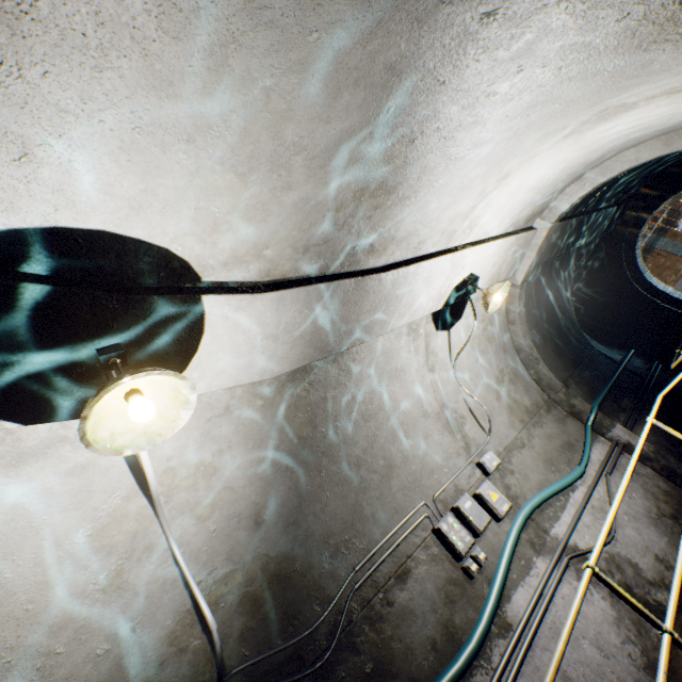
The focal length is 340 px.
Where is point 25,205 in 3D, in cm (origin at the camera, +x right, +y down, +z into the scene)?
(-120, -52, 130)

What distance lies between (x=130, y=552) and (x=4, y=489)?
0.88m

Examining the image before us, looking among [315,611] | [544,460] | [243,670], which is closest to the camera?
[243,670]

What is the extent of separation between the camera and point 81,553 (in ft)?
6.88

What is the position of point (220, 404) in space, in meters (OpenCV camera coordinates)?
(-0.96, 0.50, 2.71)

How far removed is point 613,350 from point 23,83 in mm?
11350

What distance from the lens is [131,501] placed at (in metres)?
2.31

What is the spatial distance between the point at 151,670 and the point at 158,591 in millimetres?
423

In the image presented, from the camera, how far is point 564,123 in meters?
2.45

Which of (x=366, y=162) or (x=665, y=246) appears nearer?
(x=366, y=162)

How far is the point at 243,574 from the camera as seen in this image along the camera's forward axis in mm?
2768

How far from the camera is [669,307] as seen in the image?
32.4 feet

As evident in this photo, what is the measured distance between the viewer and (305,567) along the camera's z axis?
10.2ft

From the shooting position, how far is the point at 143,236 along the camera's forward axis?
163 centimetres

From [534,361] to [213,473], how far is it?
571 cm

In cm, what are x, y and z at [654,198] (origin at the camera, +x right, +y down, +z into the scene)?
(868, -393, 943)

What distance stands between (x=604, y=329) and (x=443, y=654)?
9964 millimetres

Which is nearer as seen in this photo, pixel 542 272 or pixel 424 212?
pixel 424 212

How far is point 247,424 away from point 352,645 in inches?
82.7

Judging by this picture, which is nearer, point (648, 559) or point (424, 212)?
point (424, 212)

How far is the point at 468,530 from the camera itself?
4027 millimetres

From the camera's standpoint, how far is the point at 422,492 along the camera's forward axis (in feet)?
13.6

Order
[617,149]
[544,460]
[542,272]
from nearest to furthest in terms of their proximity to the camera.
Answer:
[617,149]
[544,460]
[542,272]
